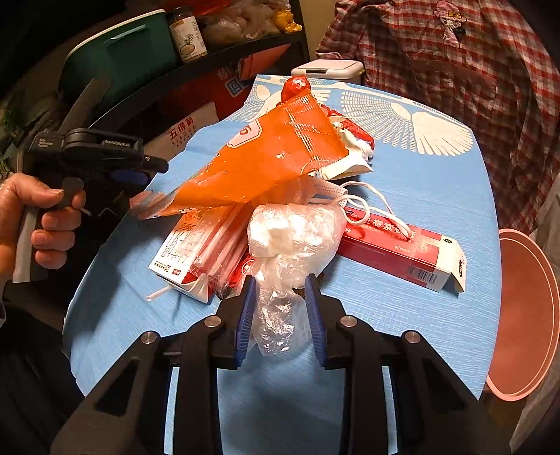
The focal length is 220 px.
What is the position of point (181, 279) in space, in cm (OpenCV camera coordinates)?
(-7.0, 3.5, 13.9)

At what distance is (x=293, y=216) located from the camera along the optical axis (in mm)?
133

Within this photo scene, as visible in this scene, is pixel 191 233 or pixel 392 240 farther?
pixel 191 233

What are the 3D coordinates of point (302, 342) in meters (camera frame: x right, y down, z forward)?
(0.014, 0.072, 0.124)

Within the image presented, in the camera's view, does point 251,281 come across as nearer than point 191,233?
Yes

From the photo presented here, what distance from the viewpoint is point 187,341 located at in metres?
0.07

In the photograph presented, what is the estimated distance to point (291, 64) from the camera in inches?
26.00

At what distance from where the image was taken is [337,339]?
70mm

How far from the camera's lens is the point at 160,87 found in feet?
0.97

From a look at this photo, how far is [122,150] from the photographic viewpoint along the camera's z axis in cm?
15.4

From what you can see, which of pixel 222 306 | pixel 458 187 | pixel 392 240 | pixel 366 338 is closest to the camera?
pixel 366 338

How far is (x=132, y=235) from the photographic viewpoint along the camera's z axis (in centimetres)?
24.0

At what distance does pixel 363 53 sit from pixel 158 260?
0.80 metres

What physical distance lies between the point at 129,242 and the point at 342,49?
0.84 metres

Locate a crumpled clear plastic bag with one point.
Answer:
(294, 234)

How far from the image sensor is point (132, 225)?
25.2 cm

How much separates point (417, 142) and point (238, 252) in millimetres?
299

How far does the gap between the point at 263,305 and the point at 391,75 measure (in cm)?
81.5
